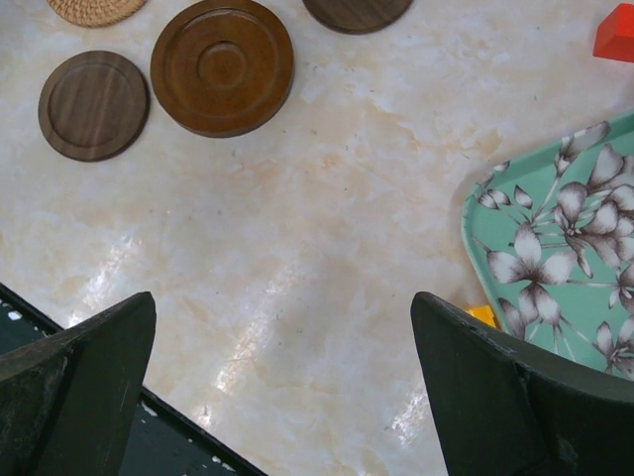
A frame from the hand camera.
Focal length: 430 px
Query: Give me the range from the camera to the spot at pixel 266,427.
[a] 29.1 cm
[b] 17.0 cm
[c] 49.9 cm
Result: [a] 29.1 cm
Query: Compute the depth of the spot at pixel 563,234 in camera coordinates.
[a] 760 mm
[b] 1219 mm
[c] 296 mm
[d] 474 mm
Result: [c] 296 mm
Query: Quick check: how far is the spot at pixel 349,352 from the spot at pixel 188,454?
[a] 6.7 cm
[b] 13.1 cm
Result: [b] 13.1 cm
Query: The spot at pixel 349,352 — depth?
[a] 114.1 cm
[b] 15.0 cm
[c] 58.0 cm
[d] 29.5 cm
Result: [d] 29.5 cm
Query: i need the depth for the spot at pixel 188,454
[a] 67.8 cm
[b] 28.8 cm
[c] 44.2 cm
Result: [b] 28.8 cm
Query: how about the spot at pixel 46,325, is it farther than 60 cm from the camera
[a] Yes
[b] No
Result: [b] No
